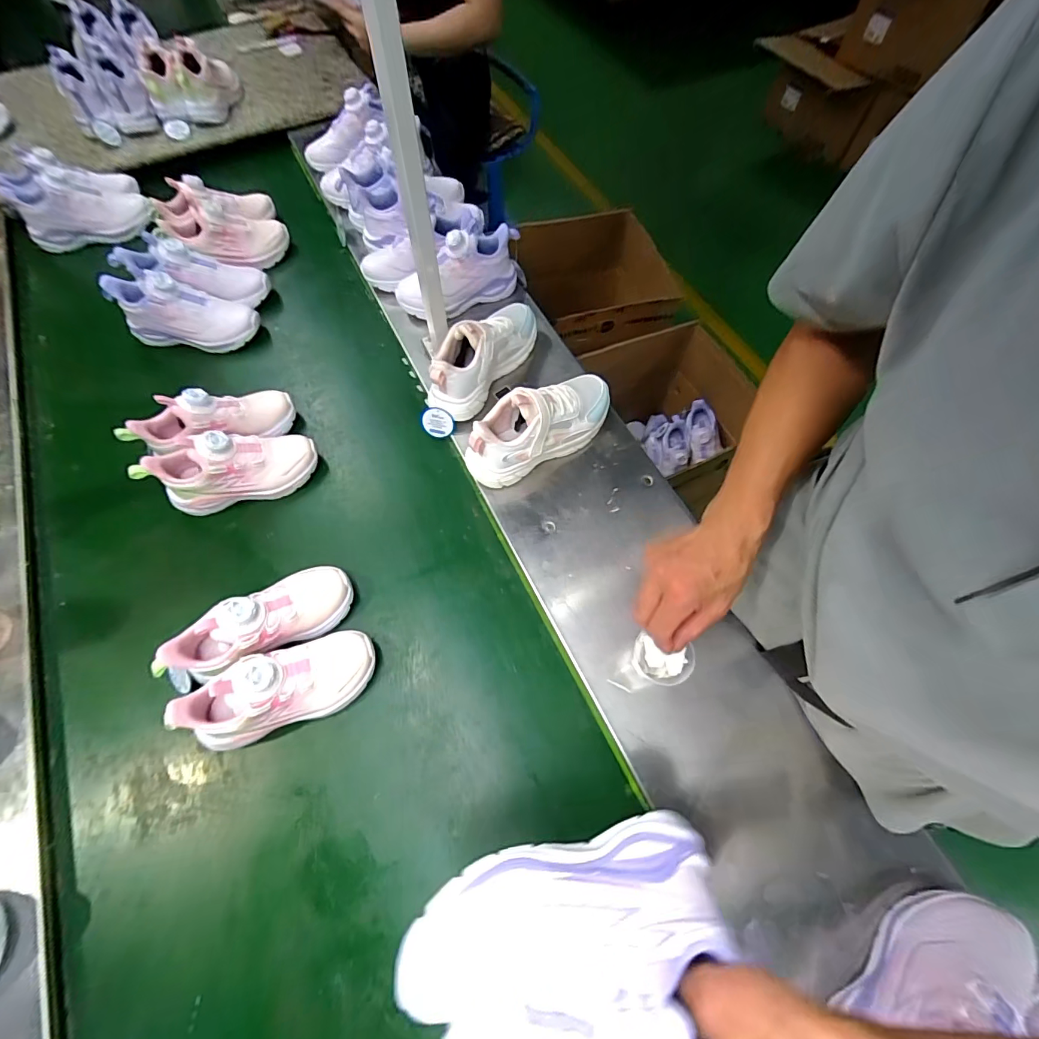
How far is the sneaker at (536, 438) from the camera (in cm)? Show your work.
Edges: (464, 461), (608, 388)
True size across the view ~ 21.6 cm
Size in pixels = sqrt((608 - 464)**2 + (461 - 388)**2) = 161 px
Focal length ~ 460 px
Depth = focal length * true size / size in pixels = 460 * 21.6 / 161 = 61.7 cm
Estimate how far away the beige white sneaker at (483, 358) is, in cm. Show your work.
Edges: (524, 304), (431, 407)
True size across the view ~ 20.4 cm
Size in pixels = sqrt((524 - 431)**2 + (407 - 304)**2) = 139 px
Depth = focal length * true size / size in pixels = 460 * 20.4 / 139 = 67.5 cm
